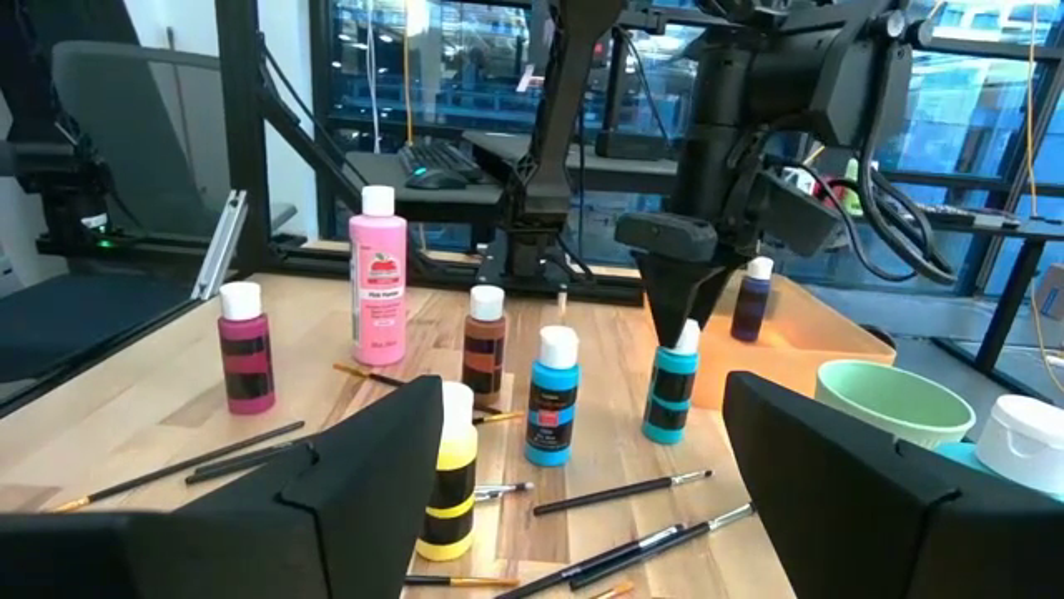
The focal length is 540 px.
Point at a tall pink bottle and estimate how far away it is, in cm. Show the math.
Pixel: (374, 227)
Edge pixels: (378, 187), (378, 365)
Span in pixels = 365 - 187 = 178 px
Actual span ≈ 16.4 cm
Depth = focal length · actual span / span in pixels = 540 · 16.4 / 178 = 49.8 cm
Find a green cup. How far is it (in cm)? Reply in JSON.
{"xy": [881, 393], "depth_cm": 34.9}
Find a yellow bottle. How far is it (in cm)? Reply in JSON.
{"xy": [444, 539], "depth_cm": 29.7}
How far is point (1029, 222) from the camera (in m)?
2.298
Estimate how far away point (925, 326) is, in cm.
321.0
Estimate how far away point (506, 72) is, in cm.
304.5
